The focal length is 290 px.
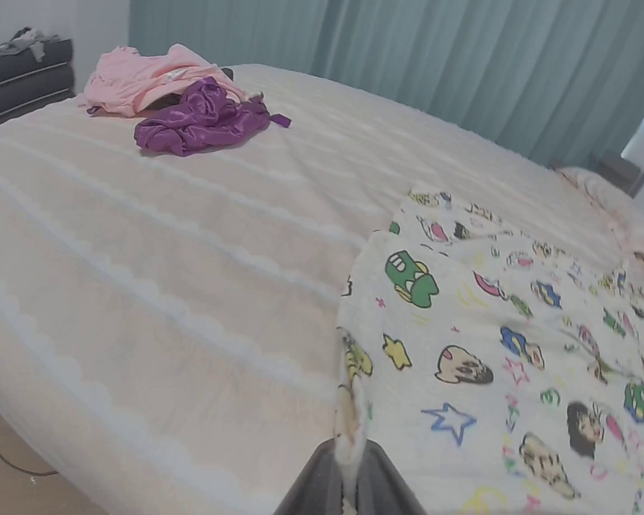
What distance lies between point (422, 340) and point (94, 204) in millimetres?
338

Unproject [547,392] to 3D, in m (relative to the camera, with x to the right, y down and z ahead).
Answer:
(0.172, 0.100, 0.168)

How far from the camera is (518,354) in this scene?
7.61 inches

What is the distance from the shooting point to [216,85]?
1.459ft

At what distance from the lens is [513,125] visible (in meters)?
1.32

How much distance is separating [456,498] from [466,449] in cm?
3.0

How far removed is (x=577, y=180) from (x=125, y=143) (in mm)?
1472

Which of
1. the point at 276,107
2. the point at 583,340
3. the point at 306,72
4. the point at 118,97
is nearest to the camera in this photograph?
the point at 583,340

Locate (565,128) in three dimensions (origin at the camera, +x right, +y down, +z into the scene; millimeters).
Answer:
(1320, -762, 1235)

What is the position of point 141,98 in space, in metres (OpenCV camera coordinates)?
(-0.339, -0.303, 0.471)

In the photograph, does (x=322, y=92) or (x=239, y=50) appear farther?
(x=239, y=50)

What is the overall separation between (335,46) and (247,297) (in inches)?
66.74

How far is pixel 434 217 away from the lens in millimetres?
361

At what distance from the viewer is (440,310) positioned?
0.688 feet

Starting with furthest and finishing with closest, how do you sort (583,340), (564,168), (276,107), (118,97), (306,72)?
1. (306,72)
2. (564,168)
3. (276,107)
4. (118,97)
5. (583,340)

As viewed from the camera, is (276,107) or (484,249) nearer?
(484,249)

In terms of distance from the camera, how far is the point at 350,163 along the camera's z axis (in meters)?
0.46

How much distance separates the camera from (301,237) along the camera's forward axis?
0.28m

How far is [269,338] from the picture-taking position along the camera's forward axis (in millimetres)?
187

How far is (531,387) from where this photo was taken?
171 millimetres

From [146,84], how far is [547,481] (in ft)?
2.46

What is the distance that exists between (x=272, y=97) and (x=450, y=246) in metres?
0.66

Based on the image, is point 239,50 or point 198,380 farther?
point 239,50
